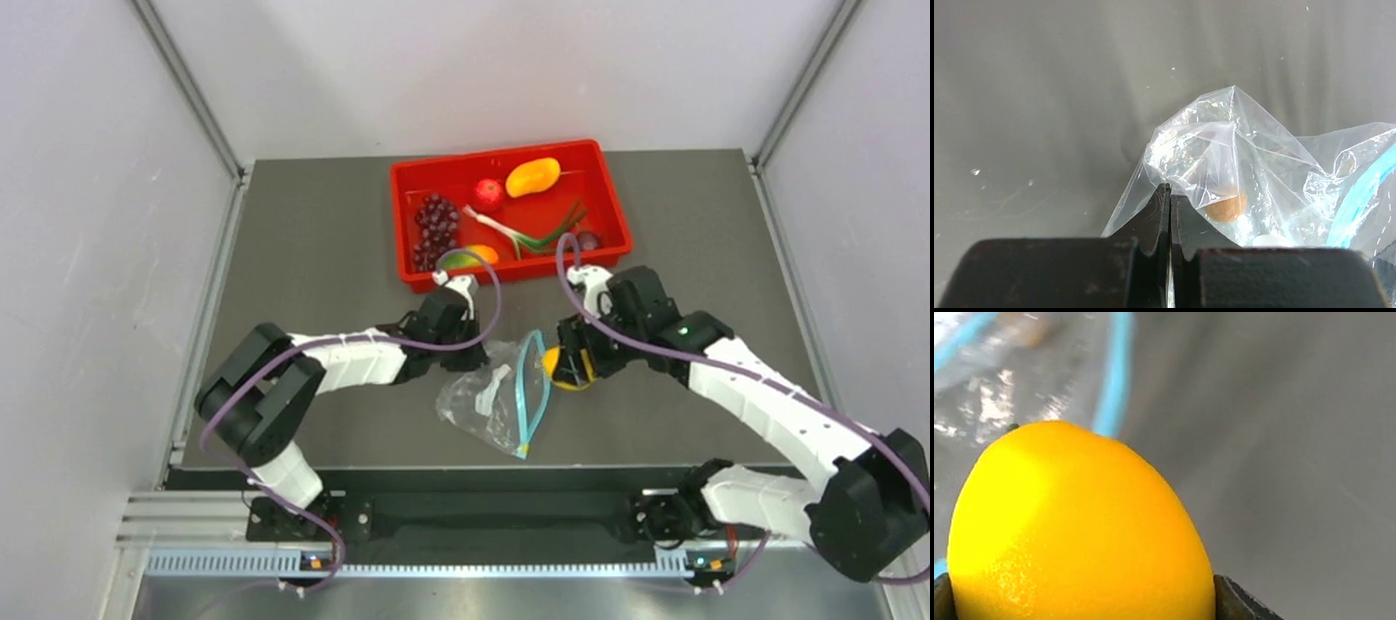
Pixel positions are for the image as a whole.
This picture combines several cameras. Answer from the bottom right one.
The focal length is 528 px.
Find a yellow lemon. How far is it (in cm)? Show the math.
Pixel: (1075, 584)
Edge pixels: (952, 583), (1214, 591)
Size in the image = sqrt((1214 - 952)^2 + (591 - 583)^2) = 262 px
Physical size ≈ 6.3 cm
Distance from the camera = focal length * physical size / size in the image = 528 * 6.3 / 262 = 12.7 cm
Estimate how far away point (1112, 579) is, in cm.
11.6
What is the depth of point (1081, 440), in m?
0.14
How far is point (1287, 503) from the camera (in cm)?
22.8
